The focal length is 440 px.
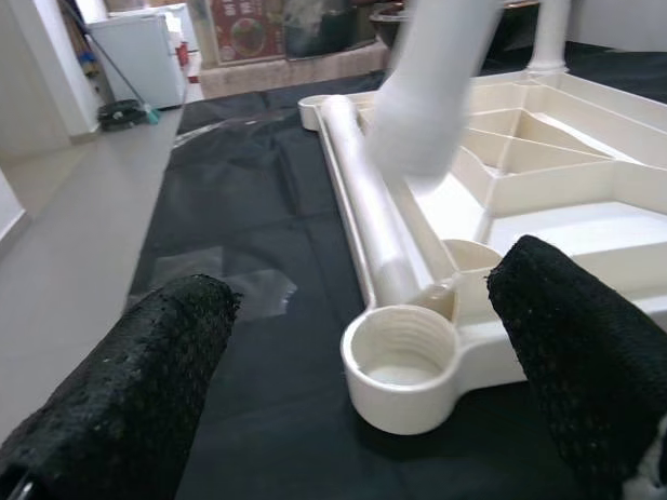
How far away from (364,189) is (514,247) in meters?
0.264

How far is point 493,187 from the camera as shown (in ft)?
1.157

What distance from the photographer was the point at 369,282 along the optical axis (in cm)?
27.7

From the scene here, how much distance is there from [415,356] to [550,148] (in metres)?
0.259

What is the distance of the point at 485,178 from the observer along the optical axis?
36.5 centimetres

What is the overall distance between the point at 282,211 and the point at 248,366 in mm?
196

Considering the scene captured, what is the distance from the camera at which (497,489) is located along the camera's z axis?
189mm

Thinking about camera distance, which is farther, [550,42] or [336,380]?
[550,42]

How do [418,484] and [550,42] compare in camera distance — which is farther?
[550,42]

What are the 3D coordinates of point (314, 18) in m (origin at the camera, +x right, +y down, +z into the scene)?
(-0.048, -0.587, 1.121)

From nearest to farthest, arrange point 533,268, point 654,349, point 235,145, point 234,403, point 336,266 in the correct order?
point 654,349 → point 533,268 → point 234,403 → point 336,266 → point 235,145

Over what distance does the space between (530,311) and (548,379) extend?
13 mm

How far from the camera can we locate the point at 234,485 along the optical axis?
19.9cm

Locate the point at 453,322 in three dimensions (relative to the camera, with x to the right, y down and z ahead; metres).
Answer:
(0.061, 0.036, 0.223)

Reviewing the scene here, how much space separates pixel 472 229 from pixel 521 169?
12.4 centimetres

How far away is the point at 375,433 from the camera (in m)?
0.215

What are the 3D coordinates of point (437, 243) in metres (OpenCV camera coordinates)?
(0.063, -0.004, 0.269)

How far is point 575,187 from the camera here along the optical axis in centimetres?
35.0

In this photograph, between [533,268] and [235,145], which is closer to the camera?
[533,268]

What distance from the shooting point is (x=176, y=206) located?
462mm

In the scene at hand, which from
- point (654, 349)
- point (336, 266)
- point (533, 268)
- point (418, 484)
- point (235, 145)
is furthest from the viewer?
point (235, 145)

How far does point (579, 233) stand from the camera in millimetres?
317

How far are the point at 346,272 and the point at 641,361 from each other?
271 millimetres
